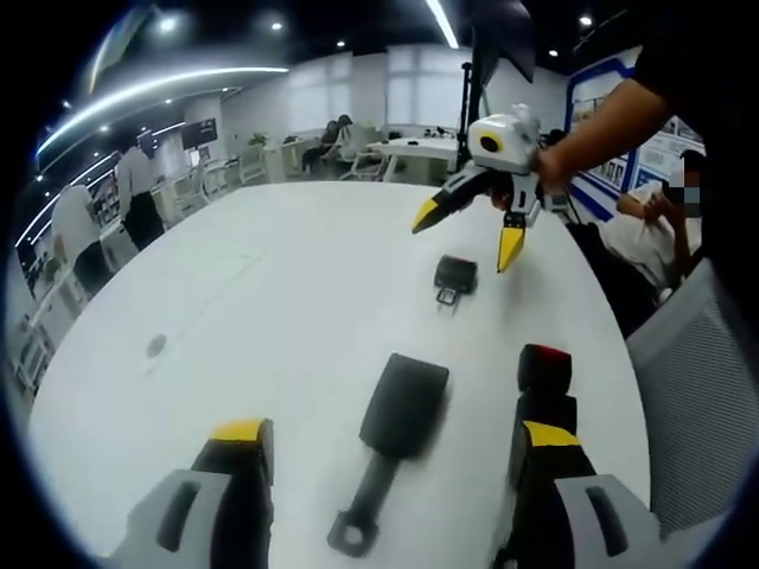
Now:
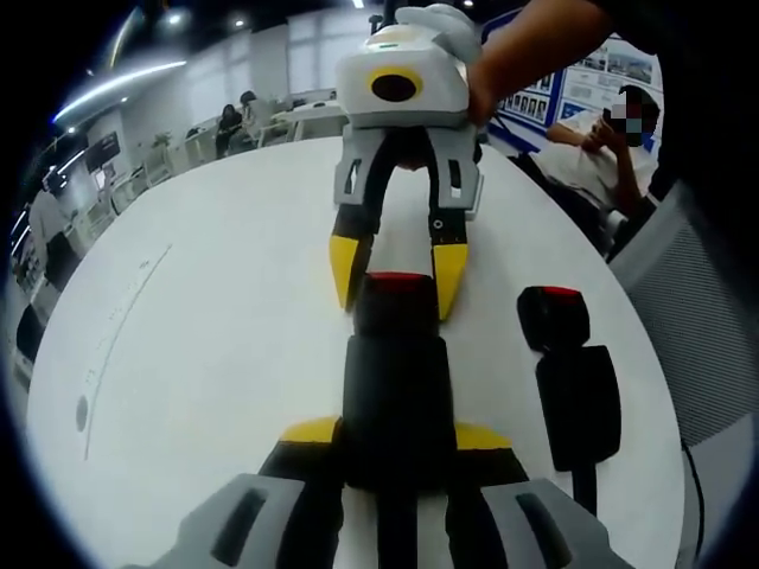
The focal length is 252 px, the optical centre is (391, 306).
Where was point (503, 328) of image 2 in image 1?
[504, 371]
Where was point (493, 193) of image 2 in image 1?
[541, 264]
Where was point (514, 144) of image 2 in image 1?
[592, 209]
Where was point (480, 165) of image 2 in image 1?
[540, 234]
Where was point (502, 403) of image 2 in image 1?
[484, 419]
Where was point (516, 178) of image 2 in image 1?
[568, 251]
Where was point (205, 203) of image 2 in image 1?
[304, 221]
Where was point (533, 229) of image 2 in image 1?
[563, 300]
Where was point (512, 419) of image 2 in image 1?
[488, 432]
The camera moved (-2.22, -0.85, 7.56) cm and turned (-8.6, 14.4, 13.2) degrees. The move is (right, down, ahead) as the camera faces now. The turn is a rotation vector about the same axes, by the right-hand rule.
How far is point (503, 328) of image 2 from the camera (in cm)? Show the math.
Same point in image 1: (504, 371)
Lens distortion: too large to triangulate
Depth by eye: about 16.5 cm
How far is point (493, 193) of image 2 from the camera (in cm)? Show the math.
Same point in image 1: (541, 264)
Lens distortion: too large to triangulate
Depth by eye: about 31.0 cm
